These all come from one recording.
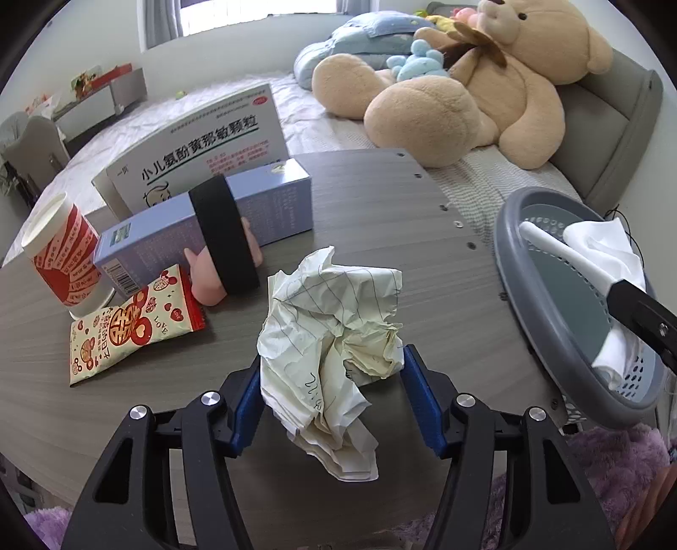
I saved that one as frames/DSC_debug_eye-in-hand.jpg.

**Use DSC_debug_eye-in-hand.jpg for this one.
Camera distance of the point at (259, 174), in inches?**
~5.9 inches

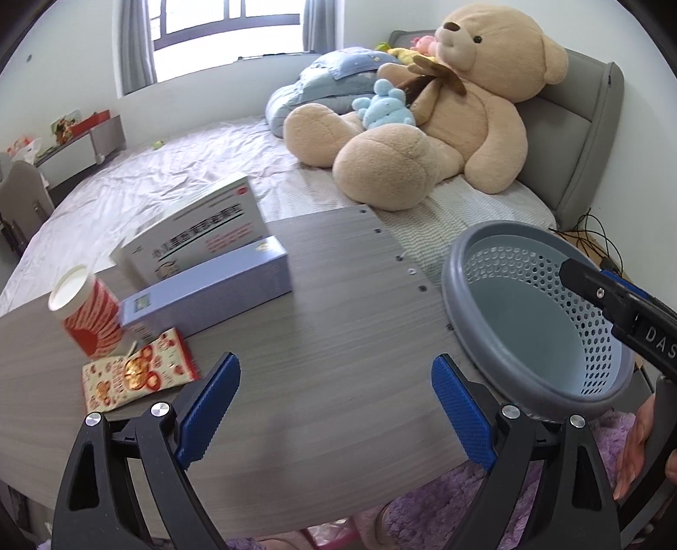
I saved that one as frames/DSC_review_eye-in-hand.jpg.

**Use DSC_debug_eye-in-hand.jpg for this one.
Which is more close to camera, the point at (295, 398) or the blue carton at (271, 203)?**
the point at (295, 398)

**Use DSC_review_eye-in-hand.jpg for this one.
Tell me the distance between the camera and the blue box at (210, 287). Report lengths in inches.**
~7.3 inches

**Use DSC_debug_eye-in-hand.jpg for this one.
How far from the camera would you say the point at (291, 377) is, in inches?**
~3.3 inches

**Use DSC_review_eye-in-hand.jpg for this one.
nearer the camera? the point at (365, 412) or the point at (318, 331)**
the point at (365, 412)

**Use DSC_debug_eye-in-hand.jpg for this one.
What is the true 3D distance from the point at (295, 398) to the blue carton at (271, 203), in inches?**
~4.4 inches

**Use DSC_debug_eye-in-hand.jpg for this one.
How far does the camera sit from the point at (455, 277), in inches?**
~6.4 inches

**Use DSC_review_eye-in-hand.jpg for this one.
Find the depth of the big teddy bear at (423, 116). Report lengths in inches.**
~27.7 inches

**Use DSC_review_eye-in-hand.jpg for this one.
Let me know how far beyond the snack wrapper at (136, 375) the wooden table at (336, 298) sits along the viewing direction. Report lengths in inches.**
~3.3 inches

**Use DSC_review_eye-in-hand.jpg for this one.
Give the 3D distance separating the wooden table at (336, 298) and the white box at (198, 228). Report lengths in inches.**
~5.3 inches

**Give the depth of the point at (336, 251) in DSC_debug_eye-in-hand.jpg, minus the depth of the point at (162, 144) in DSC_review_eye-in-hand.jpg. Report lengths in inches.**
-34.8 inches

